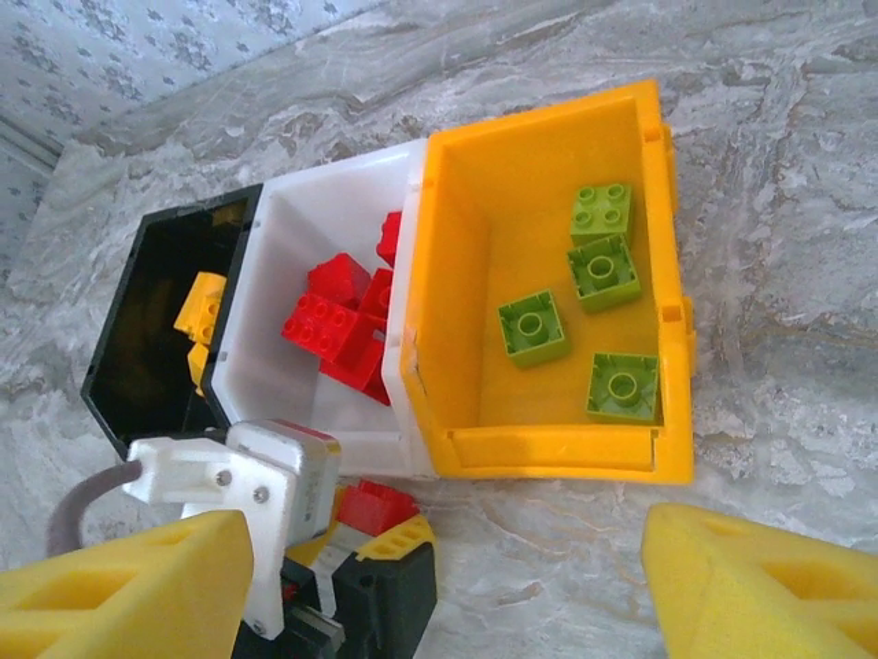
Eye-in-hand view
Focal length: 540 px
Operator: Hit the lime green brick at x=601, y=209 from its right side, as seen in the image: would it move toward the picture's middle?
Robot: Yes
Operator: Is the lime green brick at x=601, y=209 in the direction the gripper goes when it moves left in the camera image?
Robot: No
